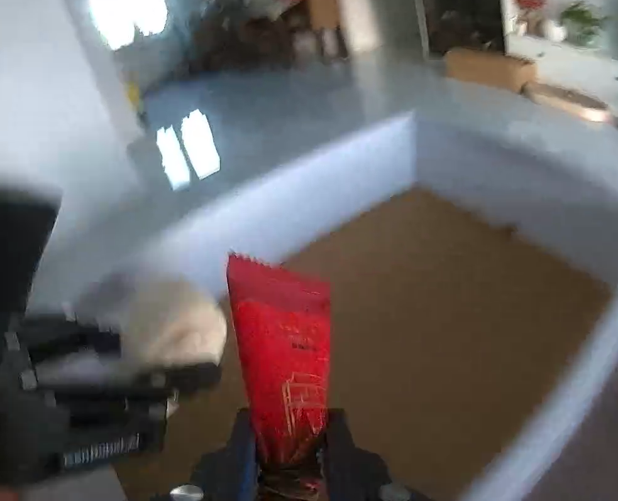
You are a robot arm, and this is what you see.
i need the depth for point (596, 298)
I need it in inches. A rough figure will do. approx. 11 inches
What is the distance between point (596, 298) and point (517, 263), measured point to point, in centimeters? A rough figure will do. approx. 8 centimeters
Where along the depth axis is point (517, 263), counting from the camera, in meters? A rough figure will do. approx. 0.33 meters
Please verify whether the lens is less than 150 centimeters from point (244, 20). no
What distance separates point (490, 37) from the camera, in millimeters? approx. 2496 millimeters
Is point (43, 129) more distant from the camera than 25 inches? yes
